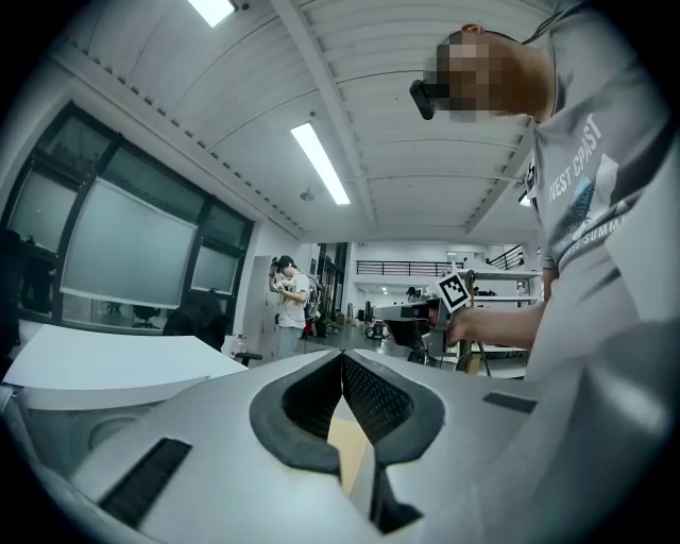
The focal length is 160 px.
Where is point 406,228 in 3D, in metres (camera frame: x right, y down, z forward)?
(1.420, -0.888, 3.187)

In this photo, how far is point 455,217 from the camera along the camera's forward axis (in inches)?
102.61

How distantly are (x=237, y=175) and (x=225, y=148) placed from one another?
56.8cm

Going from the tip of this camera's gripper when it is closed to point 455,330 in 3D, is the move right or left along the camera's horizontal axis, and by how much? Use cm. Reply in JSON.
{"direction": "right", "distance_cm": 21.4}

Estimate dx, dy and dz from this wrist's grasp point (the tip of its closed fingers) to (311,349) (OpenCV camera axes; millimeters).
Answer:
(-574, 1589, 3061)

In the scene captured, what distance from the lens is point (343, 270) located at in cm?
532.3

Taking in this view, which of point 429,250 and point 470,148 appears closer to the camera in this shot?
point 470,148

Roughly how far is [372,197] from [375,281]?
3235 mm

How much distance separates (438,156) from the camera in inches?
59.04

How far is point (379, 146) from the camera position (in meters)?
1.528

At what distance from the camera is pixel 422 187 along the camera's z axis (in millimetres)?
2076

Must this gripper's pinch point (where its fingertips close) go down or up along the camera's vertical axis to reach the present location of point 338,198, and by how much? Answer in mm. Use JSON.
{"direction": "up", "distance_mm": 1018}

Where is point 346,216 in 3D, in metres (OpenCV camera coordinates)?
(0.165, -1.121, 3.183)

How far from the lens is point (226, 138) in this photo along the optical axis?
1410mm

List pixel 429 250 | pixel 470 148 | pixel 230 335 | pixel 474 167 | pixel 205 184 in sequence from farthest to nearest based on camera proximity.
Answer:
pixel 429 250, pixel 230 335, pixel 205 184, pixel 474 167, pixel 470 148

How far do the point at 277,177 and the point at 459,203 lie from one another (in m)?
2.972

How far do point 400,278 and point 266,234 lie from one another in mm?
4085

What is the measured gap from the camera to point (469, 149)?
1262 mm

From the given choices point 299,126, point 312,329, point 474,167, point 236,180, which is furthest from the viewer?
point 312,329

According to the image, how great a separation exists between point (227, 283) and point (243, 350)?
46.72 inches

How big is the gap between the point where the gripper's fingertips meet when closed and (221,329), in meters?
1.463

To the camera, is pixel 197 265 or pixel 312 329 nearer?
pixel 197 265

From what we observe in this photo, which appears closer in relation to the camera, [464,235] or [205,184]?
[205,184]

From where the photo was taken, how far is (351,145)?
141.7cm

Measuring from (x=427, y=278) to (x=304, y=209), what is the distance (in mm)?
4205

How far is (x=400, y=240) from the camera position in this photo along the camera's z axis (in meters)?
3.300

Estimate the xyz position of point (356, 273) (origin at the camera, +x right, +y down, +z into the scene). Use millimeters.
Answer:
(631, 90, 5728)
